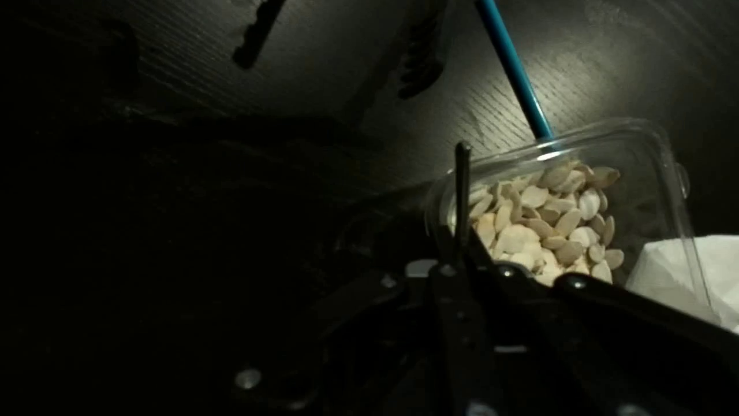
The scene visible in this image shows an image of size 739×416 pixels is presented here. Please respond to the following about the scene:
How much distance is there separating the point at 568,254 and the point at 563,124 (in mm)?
86

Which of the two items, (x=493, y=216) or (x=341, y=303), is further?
(x=493, y=216)

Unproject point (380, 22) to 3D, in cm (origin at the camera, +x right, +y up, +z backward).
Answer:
(0.5, 11.4, -25.9)

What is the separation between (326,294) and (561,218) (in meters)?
0.15

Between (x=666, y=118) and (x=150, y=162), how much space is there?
337 millimetres

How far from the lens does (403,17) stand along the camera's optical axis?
0.859ft

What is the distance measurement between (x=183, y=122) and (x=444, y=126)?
15.4 centimetres

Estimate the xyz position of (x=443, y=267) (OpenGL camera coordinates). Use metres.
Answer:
(0.022, -0.018, -0.129)

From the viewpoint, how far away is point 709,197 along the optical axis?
30.3 cm

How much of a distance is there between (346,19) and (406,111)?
0.214 ft

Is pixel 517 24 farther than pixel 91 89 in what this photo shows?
Yes

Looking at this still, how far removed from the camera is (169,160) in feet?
0.78

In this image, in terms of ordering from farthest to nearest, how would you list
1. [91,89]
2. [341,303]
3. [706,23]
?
[706,23] → [91,89] → [341,303]

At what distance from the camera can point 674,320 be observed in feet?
0.34

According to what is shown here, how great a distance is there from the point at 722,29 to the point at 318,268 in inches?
13.16

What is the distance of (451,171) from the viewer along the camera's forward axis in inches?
10.43

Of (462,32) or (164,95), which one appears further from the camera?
(462,32)

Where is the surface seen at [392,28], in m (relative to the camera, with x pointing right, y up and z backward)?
(0.012, 0.111, -0.260)

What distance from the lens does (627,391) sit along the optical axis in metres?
0.07

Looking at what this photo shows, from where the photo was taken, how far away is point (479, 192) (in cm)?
26.1

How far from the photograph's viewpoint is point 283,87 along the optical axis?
24.8 centimetres

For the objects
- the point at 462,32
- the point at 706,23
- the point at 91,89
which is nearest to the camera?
the point at 91,89

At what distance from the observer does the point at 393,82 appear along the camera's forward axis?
26.1 cm
